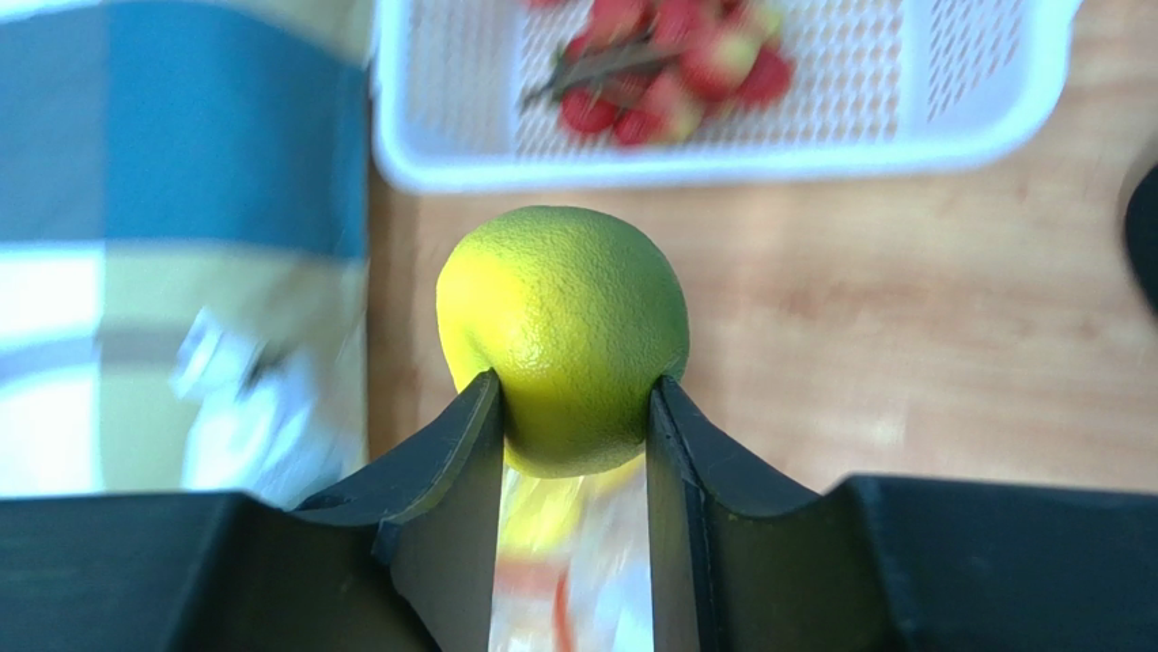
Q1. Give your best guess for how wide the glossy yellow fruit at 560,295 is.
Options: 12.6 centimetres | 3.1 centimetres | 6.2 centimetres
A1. 6.2 centimetres

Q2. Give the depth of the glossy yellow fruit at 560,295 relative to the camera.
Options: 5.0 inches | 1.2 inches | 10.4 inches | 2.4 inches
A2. 5.0 inches

